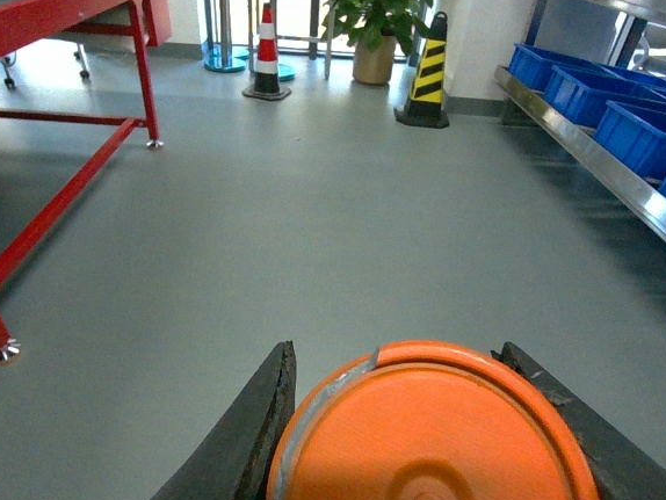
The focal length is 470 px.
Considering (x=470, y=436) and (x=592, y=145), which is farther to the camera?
(x=592, y=145)

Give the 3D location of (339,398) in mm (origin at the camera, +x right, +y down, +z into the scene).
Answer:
(1, 22, 70)

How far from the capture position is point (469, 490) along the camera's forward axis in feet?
0.210

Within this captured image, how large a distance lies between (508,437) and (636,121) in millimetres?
2132

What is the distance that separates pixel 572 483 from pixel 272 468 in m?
0.042

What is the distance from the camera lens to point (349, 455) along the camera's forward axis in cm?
6.5

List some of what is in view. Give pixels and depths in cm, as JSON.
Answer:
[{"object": "orange cap", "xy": [434, 448], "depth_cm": 6.3}, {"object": "shelf", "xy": [643, 200], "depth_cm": 165.8}]

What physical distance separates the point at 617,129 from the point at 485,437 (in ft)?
7.246

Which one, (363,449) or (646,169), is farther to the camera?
(646,169)

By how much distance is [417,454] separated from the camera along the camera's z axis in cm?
6.3

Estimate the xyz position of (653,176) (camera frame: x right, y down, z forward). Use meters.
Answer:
(1.204, -0.275, 1.761)

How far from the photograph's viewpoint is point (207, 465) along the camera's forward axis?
0.061 metres

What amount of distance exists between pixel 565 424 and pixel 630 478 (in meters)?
0.011

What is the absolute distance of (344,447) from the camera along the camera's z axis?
0.066 m

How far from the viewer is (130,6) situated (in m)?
2.035

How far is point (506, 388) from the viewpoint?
7.3 cm

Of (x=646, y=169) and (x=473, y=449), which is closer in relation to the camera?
(x=473, y=449)

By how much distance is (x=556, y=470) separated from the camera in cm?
6.1
